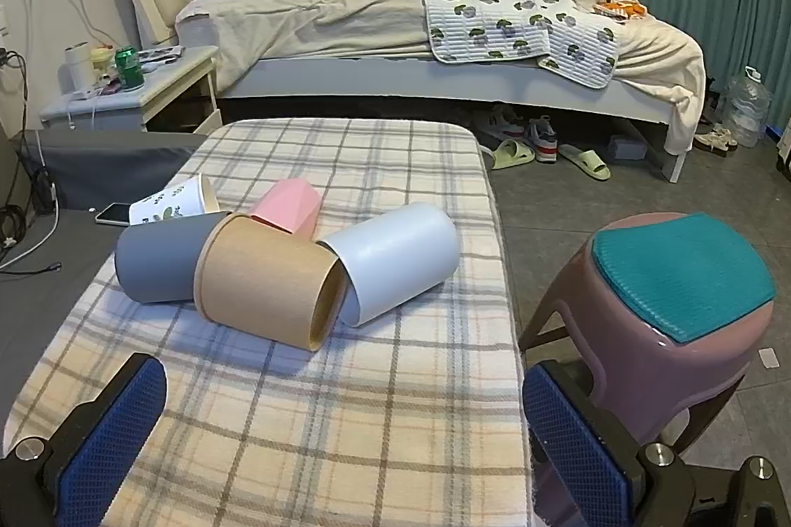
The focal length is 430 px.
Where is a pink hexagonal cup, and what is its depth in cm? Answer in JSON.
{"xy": [290, 205], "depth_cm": 36.8}
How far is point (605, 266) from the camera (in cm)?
41.9
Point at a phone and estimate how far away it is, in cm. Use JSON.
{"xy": [116, 215], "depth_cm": 80.7}
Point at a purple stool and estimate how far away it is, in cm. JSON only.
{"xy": [646, 375], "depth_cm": 35.7}
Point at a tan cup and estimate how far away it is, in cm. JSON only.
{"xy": [270, 284], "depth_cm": 27.6}
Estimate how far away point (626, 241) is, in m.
0.45
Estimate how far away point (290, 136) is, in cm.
60.1
